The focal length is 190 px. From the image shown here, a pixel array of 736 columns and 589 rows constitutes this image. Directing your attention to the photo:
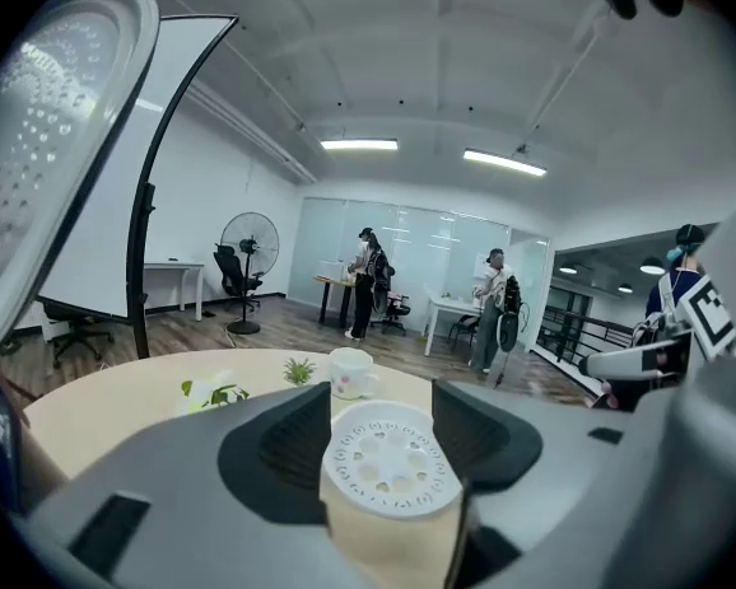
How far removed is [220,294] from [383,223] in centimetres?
322.4

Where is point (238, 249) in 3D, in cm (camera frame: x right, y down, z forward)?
(-177.2, -59.9, 232.8)

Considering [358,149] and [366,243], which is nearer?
[366,243]

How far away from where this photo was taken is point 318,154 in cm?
368.9

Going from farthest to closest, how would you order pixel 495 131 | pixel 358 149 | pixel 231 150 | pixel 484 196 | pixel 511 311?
pixel 358 149 > pixel 484 196 > pixel 231 150 > pixel 495 131 > pixel 511 311

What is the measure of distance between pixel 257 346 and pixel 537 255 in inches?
195.06

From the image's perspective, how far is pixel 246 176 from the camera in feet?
8.89

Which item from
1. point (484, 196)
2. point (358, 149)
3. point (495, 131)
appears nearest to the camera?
point (495, 131)

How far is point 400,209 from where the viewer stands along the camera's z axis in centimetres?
354.1

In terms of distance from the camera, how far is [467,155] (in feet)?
6.85

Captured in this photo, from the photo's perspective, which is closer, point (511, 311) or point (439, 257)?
point (511, 311)

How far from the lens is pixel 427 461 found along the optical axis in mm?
254

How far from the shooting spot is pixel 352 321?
11.288ft

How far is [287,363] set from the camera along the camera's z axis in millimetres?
515

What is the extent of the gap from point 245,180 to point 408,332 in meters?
3.97

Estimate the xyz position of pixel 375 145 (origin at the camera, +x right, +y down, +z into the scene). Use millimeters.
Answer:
(80, -2211, 2401)

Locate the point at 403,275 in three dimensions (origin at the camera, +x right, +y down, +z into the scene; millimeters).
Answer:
(672, -367, 3618)

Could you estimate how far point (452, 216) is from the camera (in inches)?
130.01

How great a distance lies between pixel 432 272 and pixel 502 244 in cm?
149.3

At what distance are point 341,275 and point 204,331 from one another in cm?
191.8

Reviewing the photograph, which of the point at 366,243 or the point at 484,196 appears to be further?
the point at 484,196

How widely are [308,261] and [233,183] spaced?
82.51 inches

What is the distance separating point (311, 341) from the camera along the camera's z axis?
2.35 m
